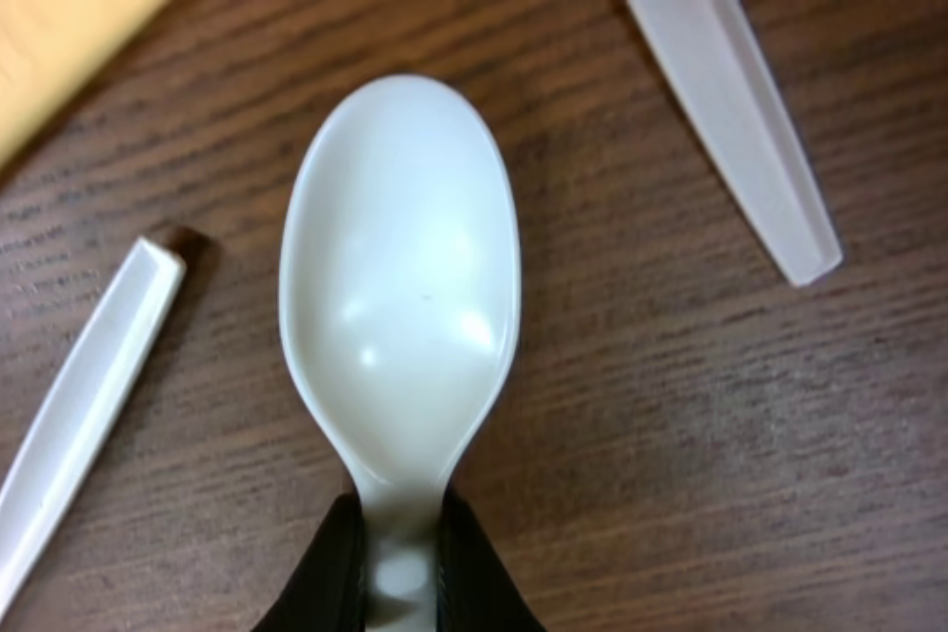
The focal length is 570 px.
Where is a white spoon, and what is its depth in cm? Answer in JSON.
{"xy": [399, 251], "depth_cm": 7.7}
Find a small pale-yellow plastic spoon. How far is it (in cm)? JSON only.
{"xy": [28, 50], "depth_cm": 7.5}
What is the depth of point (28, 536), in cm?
10.1
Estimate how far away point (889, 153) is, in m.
0.078
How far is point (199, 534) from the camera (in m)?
0.100
